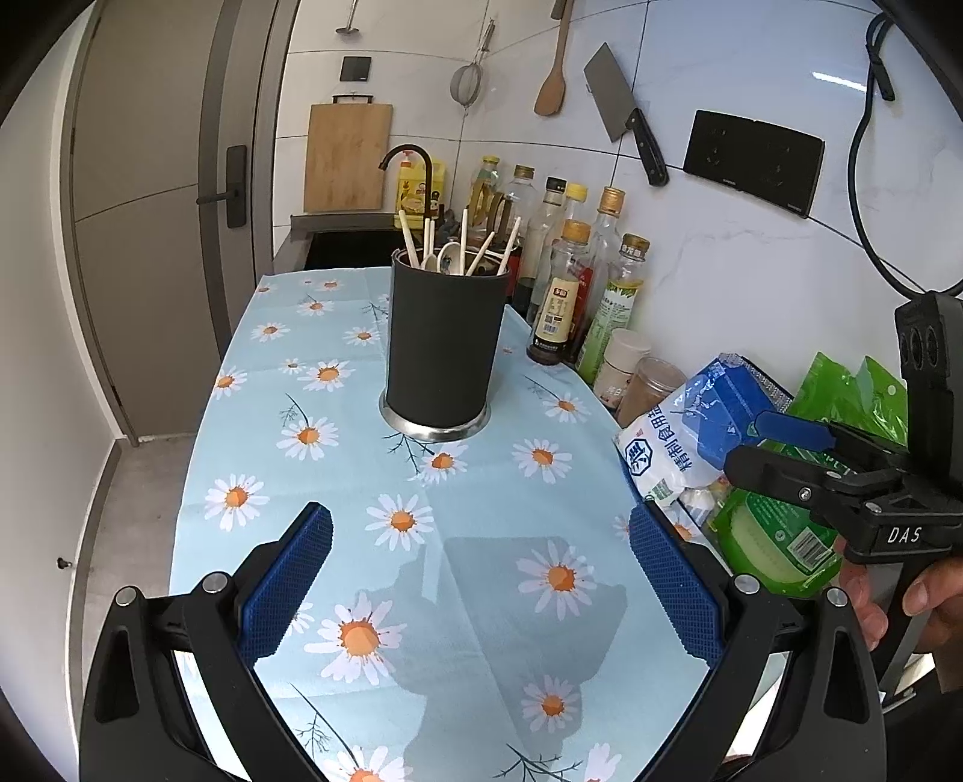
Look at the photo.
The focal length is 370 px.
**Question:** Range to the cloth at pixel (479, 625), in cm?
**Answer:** 22.4 cm

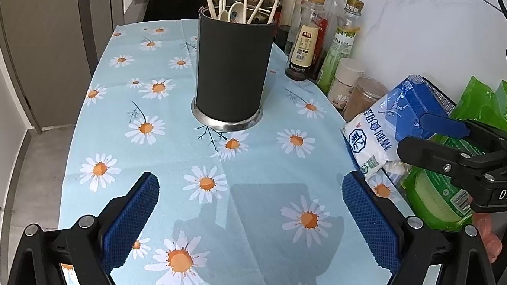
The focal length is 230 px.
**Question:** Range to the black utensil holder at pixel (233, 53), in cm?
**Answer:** 27.9 cm

